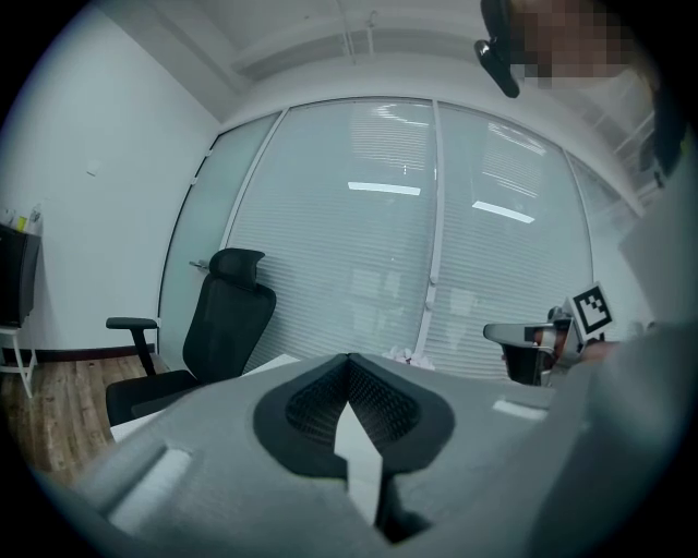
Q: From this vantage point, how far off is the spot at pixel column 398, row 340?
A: around 61.4 cm
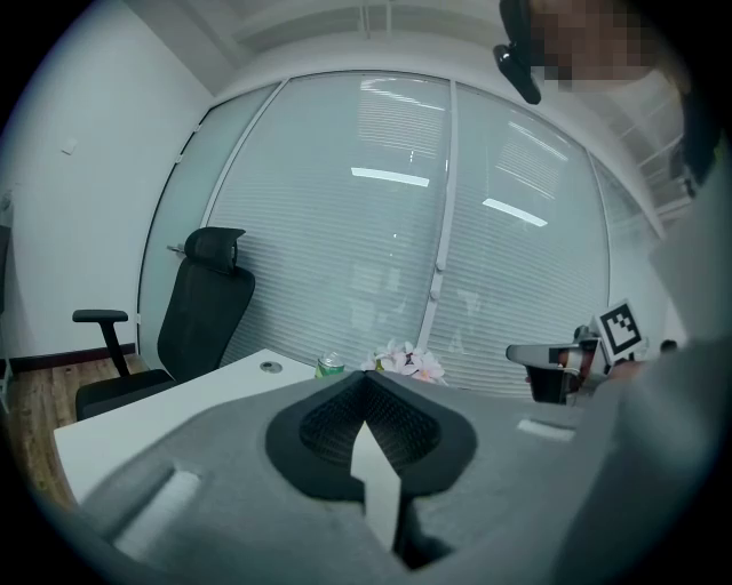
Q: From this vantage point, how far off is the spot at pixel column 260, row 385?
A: around 35.3 cm
